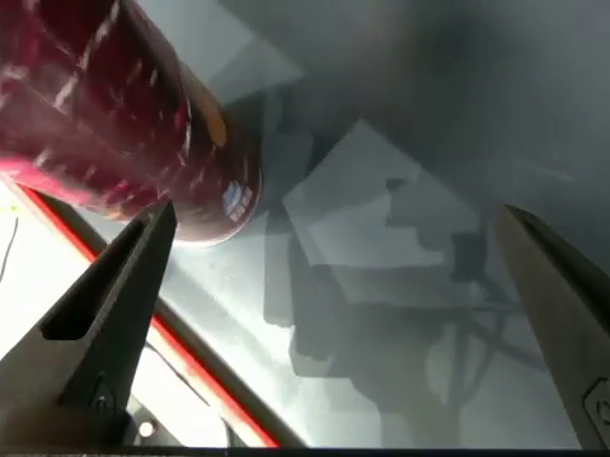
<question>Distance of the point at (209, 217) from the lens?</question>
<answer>18 cm</answer>
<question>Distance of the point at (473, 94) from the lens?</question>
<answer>24 cm</answer>
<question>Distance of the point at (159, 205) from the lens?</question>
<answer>12 cm</answer>
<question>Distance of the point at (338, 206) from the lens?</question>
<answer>23 cm</answer>
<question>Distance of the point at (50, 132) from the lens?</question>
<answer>9 cm</answer>
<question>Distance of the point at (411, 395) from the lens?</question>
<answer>21 cm</answer>
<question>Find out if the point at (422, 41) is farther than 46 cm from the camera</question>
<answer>no</answer>
